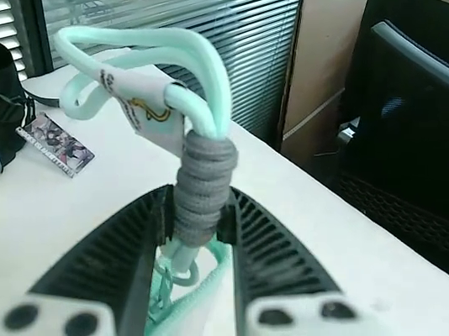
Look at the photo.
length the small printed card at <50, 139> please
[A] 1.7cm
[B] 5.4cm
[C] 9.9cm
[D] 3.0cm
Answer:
C
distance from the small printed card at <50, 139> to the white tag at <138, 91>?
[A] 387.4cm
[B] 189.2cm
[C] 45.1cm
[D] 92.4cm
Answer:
C
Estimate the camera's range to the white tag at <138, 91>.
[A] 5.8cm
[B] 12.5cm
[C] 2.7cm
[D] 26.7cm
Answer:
B
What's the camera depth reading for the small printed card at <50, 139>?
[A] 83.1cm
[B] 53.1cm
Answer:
B
